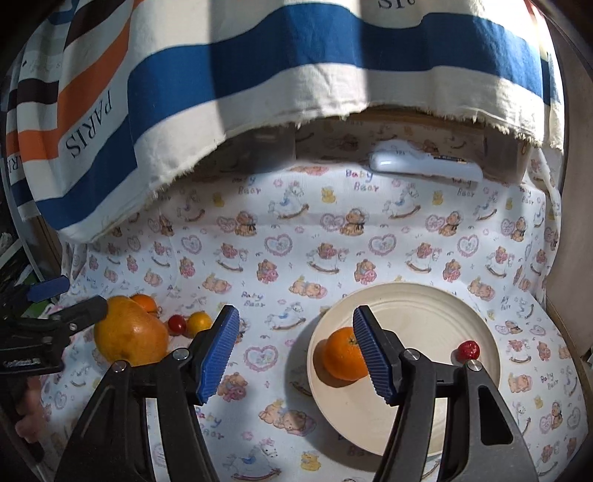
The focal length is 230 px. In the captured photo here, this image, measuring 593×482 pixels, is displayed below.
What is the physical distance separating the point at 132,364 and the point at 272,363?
0.14 metres

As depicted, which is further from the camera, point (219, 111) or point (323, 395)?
point (219, 111)

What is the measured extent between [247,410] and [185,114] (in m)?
0.26

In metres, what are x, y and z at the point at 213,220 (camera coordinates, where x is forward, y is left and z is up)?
(0.278, 0.108, 0.039)

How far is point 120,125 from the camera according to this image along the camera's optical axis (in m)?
0.17

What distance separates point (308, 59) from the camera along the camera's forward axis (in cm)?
12.9

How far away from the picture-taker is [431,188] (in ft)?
0.72

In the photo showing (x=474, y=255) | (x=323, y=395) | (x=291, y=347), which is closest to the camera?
(x=323, y=395)

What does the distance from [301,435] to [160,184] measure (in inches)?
9.13

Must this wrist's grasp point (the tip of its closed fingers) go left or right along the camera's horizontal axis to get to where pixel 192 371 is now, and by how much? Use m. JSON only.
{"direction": "left", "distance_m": 0.038}

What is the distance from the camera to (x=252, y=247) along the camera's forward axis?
0.30m

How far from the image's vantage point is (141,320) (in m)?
0.17

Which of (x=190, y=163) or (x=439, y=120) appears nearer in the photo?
(x=190, y=163)

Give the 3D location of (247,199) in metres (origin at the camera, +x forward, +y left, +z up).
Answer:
(0.256, 0.057, 0.059)

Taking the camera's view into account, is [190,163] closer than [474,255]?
Yes

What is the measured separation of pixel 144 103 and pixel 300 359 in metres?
0.27

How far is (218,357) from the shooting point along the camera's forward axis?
81mm

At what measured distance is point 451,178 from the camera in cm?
20.9

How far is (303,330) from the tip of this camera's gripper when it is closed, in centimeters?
12.0

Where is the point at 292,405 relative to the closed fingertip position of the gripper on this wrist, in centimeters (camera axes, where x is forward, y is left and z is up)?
(3.6, 0.4, -10.0)

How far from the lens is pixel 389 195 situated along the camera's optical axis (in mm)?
233

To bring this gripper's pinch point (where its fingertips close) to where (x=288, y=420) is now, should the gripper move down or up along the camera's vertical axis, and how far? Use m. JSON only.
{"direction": "down", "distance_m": 0.108}

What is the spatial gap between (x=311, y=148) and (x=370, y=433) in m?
0.35

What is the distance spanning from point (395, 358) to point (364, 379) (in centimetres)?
13.1

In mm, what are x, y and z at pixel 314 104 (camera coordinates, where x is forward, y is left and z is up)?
(150, -14, 113)

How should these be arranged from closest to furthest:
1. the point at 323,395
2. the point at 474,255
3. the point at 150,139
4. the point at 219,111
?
the point at 150,139
the point at 323,395
the point at 219,111
the point at 474,255

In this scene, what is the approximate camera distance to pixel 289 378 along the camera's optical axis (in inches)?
7.47
